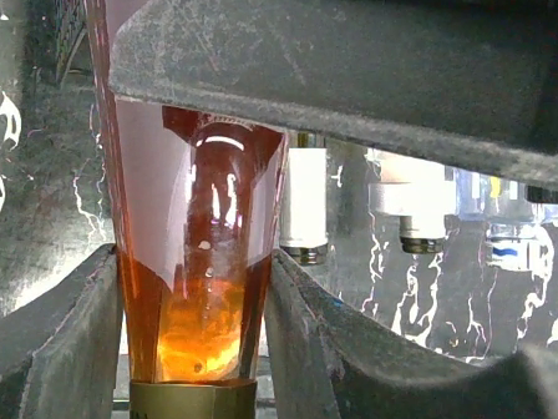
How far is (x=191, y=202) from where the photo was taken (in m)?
0.12

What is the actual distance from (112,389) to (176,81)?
73mm

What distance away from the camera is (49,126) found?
302mm

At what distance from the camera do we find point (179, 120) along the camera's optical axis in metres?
0.11

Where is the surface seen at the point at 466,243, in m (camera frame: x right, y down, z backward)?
(0.149, 0.027, -0.462)

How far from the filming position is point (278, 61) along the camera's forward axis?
3.57 inches

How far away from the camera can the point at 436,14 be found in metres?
0.08

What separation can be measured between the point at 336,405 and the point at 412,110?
0.04m

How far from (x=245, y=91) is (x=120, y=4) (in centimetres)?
3.6

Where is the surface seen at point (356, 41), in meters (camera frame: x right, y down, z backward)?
(0.012, -0.027, -0.087)

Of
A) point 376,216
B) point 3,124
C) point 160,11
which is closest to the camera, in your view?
point 160,11

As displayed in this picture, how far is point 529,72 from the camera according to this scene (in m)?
0.08

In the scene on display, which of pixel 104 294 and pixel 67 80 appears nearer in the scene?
pixel 104 294

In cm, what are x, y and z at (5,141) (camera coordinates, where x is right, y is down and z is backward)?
(-15.7, -3.9, -29.0)

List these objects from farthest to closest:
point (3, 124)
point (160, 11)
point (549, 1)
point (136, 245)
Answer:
1. point (3, 124)
2. point (136, 245)
3. point (160, 11)
4. point (549, 1)

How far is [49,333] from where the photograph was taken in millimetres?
82

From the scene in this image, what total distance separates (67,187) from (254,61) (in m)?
0.25

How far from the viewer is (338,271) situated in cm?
40.4

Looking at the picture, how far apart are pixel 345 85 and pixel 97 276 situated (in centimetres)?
6.6

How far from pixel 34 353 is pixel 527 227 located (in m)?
0.38

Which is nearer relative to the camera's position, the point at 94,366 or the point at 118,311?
the point at 94,366

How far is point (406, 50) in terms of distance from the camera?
8.5 cm

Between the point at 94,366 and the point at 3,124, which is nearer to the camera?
the point at 94,366
